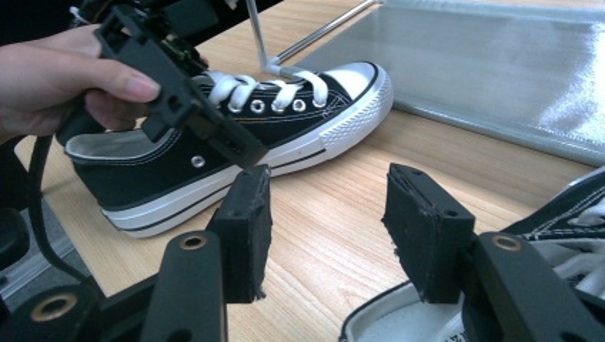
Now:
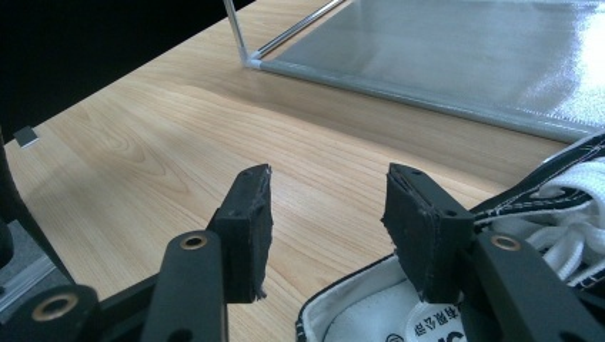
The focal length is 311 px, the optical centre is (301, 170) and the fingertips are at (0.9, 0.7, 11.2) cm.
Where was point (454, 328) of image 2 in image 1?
out of view
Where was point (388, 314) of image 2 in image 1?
[415, 329]
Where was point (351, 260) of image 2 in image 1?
[372, 272]
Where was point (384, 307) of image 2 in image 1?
[411, 322]
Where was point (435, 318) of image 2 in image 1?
[462, 336]
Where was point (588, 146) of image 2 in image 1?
out of view
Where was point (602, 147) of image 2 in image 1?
out of view
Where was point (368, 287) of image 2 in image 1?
[396, 301]
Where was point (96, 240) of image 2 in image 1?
[116, 239]
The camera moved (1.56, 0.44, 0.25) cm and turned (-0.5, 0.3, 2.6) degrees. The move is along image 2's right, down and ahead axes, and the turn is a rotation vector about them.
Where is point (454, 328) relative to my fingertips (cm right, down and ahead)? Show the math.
Same point in image 1: out of view, so can't triangulate
Estimated depth ≈ 12.4 cm
Right of the camera = (x - centre x) × depth / focal length = (454 - 301) × 12.4 / 311 = 6.1 cm
Down from the camera = (y - centre y) × depth / focal length = (328 - 170) × 12.4 / 311 = 6.3 cm
Offset = (right, down, depth) - fingertips = (6.1, 6.3, 12.4) - (0.9, 0.7, 11.2) = (5.2, 5.6, 1.2) cm
Between the fingers? no
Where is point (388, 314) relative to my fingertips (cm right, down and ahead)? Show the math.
Same point in image 1: (415, 329)
Lens distortion: small
With the camera's turn undone = (415, 329) rotated by (0.5, -0.3, -2.6) degrees = (420, 320)
Parallax in x = 420 - 388 = 32 px
Pixels from centre = 420 - 301 = 119 px
Depth = (focal length × move right - pixels from centre × move ahead) / parallax = (311 × 1.56 - 119 × 0.25) / 32 = (485.16 - 29.75) / 32 = 455.41 / 32 = 14.2 cm
Right of the camera = (x - centre x) × depth / focal length = (388 - 301) × 14.2 / 311 = 4.0 cm
Down from the camera = (y - centre y) × depth / focal length = (314 - 170) × 14.2 / 311 = 6.6 cm
Offset = (right, down, depth) - fingertips = (4.0, 6.6, 14.2) - (0.9, 0.7, 11.2) = (3.1, 5.9, 3.0) cm
Between the fingers? no
